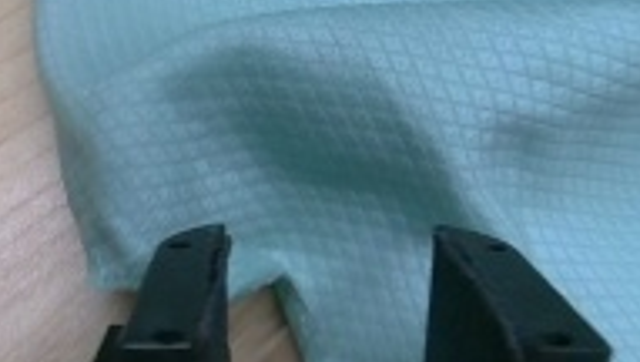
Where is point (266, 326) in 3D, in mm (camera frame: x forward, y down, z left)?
(105, 21, 8)

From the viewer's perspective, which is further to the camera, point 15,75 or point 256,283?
point 15,75

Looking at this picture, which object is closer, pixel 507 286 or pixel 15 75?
pixel 507 286

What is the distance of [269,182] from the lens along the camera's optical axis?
0.107 metres

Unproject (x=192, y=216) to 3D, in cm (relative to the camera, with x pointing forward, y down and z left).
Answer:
(10.5, 0.5, 1.9)

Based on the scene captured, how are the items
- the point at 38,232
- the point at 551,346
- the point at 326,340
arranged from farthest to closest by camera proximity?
1. the point at 38,232
2. the point at 326,340
3. the point at 551,346

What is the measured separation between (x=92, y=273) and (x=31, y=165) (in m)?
0.026

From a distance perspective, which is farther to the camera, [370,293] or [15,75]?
[15,75]

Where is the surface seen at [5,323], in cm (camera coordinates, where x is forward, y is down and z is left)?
(11.6, 2.4, 5.3)

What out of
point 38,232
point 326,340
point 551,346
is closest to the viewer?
point 551,346

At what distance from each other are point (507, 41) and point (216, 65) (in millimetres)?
42

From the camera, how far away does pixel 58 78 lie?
0.121m

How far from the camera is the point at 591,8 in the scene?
118mm

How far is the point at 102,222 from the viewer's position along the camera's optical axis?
0.104 m

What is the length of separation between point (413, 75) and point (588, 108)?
0.029m

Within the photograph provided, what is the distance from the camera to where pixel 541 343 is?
0.235ft

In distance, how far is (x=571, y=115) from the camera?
0.371 feet

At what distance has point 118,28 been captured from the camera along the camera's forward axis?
0.121 m

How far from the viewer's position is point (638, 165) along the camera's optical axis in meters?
0.123

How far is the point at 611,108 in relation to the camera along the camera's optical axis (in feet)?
0.382

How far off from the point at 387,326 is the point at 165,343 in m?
0.041

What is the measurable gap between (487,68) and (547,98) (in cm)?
1.1
